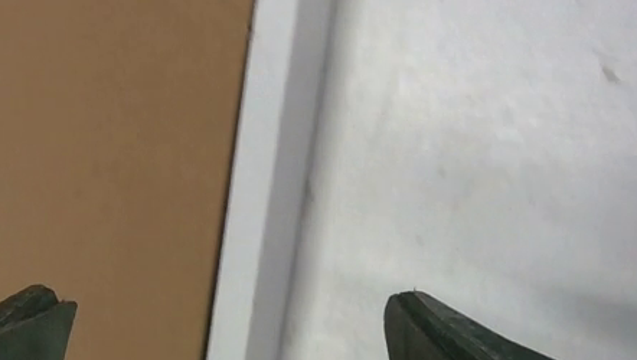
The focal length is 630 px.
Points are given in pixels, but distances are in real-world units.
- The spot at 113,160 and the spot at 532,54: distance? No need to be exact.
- 0.19 m
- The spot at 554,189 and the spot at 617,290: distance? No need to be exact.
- 0.04 m
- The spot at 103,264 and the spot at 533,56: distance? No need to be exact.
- 0.21 m
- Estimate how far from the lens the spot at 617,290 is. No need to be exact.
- 0.20 m
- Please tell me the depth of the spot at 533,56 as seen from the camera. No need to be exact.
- 0.21 m
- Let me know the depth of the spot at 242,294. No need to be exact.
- 0.26 m
